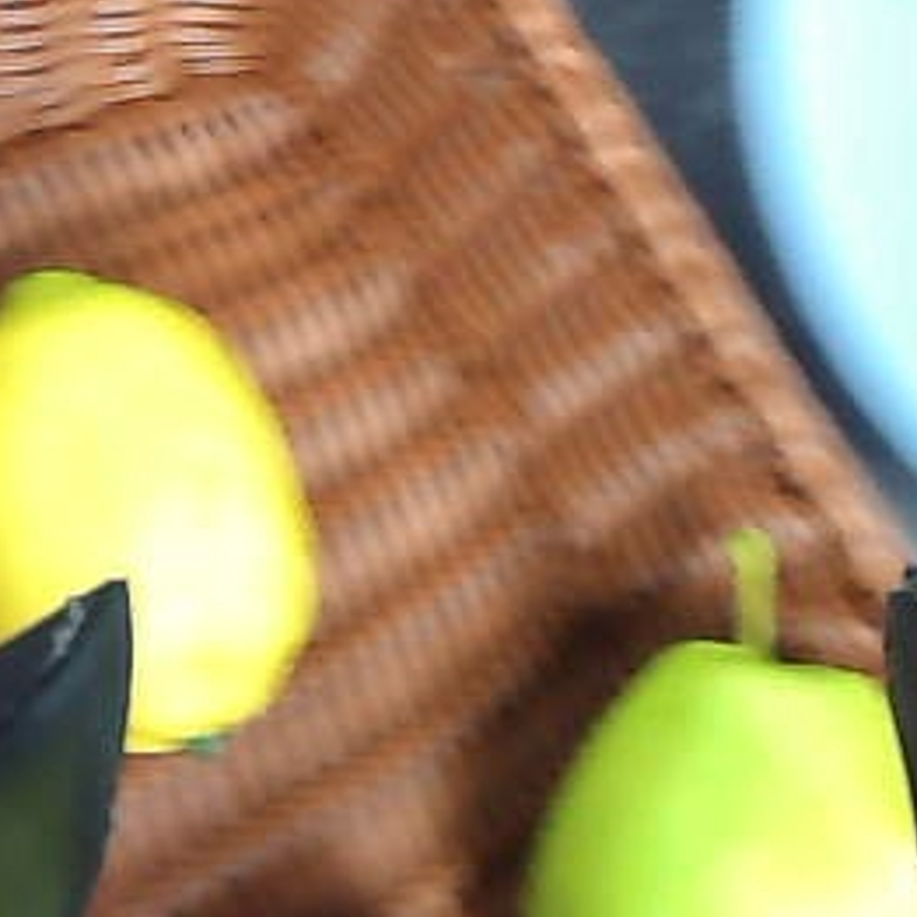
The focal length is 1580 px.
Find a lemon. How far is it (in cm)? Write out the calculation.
Pixel: (96, 442)
Edge pixels: (33, 273), (199, 738)
Size in pixels = √((199 - 33)² + (738 - 273)²) = 494 px
Real size ≈ 8.0 cm
Depth = focal length · real size / size in pixels = 1580 · 8.0 / 494 = 25.6 cm
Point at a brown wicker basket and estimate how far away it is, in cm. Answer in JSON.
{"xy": [215, 40], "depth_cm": 32.9}
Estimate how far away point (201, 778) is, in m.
0.28
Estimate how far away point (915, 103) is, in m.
0.35
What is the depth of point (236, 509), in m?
0.25
